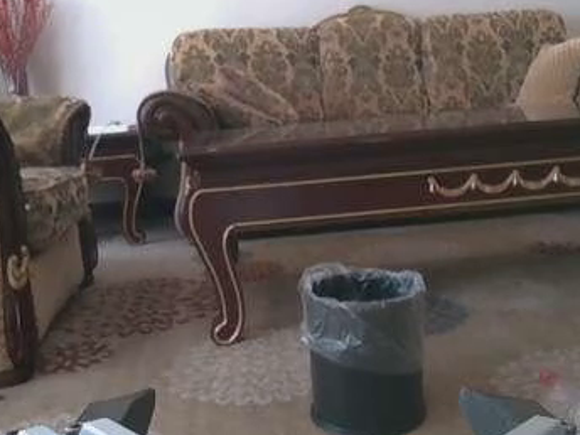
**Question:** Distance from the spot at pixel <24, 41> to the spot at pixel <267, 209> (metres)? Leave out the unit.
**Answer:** 2.36

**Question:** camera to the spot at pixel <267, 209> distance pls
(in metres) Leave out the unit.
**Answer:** 1.65

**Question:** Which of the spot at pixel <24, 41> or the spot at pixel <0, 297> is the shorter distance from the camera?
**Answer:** spot at pixel <0, 297>

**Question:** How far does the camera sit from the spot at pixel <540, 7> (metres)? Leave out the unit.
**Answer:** 3.77

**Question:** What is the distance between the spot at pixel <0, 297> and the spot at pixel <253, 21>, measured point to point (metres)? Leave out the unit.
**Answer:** 2.54

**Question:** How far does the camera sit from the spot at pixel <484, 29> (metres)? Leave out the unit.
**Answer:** 3.46

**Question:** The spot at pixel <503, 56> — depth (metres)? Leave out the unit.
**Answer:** 3.44

